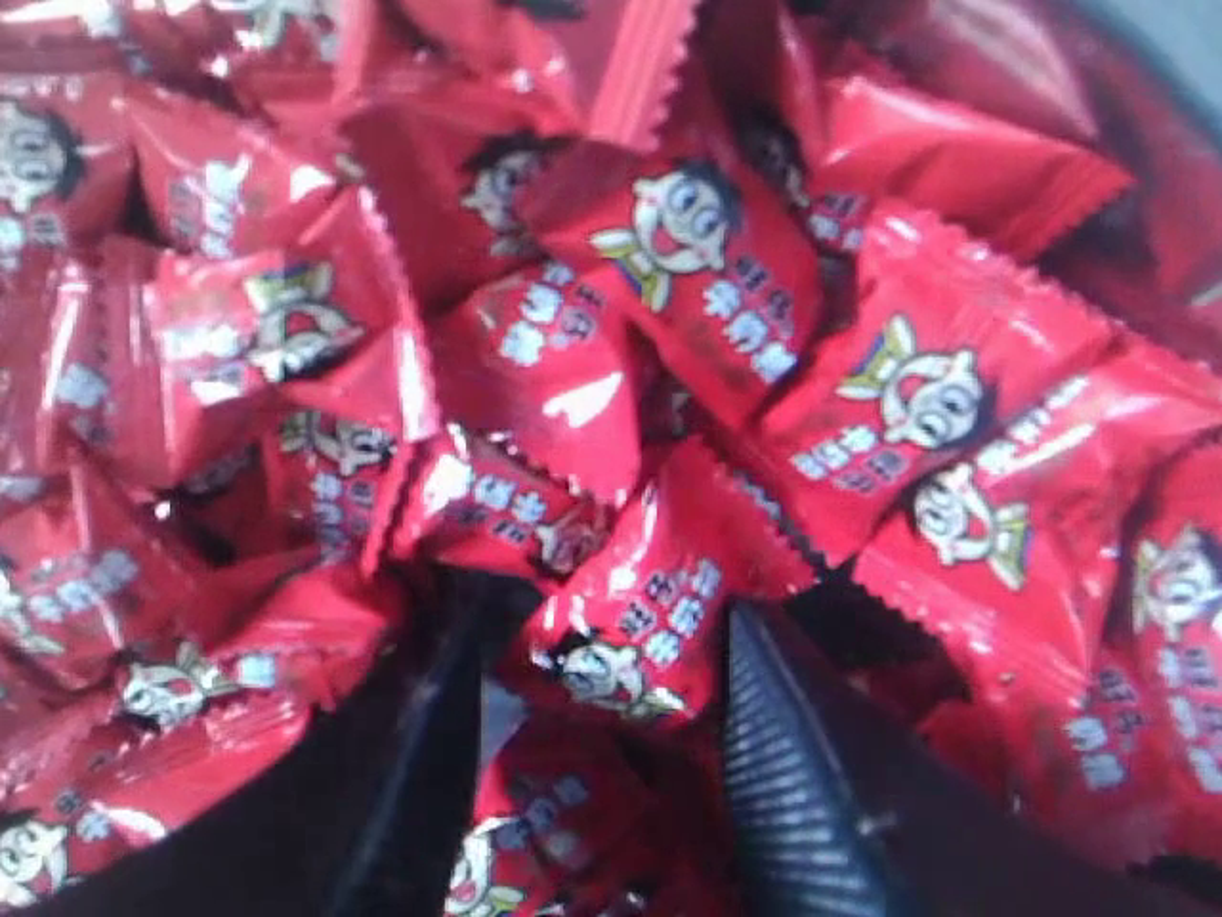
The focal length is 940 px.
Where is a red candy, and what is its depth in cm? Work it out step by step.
Position in the image: (961, 339)
Opposite edges: (769, 458), (1010, 264)
Span in the image = √((1010 − 769)² + (458 − 264)²) = 309 px
Physical span ≈ 3.6 cm
Depth = focal length × physical span ÷ span in the image = 940 × 3.6 ÷ 309 = 11.0 cm
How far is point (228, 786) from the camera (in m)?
0.124
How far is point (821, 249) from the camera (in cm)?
11.0
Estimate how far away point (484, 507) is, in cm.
11.4
